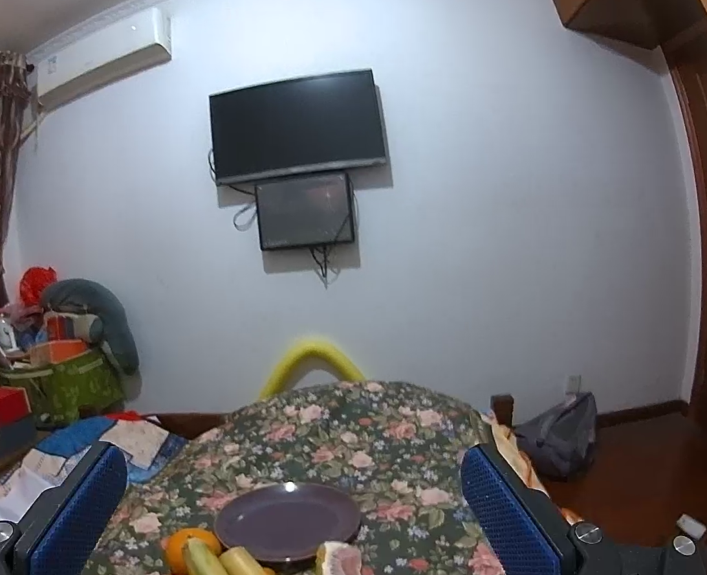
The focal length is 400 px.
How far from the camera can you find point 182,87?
5.425 ft

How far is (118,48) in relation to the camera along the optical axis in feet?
4.919

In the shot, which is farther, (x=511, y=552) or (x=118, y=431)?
(x=118, y=431)

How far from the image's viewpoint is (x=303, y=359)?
5.629 ft

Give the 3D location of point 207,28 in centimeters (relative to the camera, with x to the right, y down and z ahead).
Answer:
(-66.2, -134.0, 161.8)

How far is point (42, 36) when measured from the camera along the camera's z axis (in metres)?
1.489

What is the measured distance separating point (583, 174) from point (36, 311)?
2.744m

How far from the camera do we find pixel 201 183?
169.0 centimetres

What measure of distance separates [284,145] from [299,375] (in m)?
0.997

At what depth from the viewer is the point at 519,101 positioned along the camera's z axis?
5.275 ft

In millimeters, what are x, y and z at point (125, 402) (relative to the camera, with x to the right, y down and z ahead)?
(-1182, 585, 1786)

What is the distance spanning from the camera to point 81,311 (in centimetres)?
157.1

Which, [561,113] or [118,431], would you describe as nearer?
[118,431]

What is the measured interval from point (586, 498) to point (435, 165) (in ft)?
4.875

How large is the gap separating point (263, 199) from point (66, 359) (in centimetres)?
111.5

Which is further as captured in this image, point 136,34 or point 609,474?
point 136,34

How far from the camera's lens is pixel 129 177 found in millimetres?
1697
